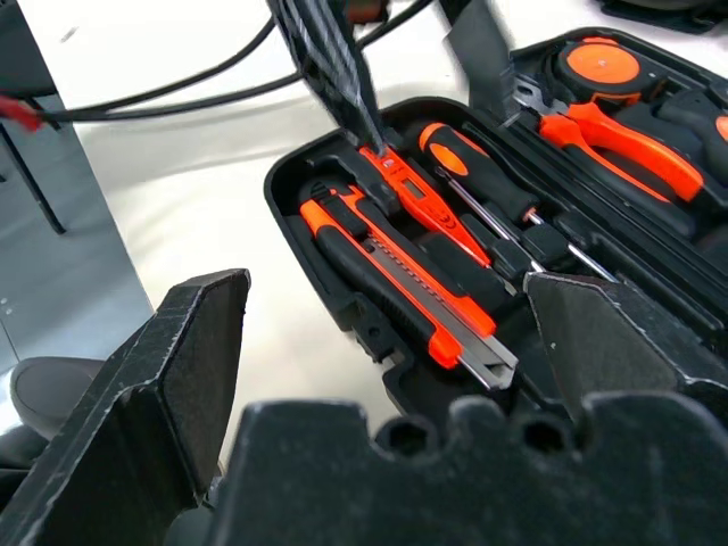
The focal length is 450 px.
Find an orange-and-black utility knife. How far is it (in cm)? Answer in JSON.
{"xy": [360, 243], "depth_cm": 22.8}
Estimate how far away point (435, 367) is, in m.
0.19
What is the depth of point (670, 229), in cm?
22.2
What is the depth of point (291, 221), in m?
0.24
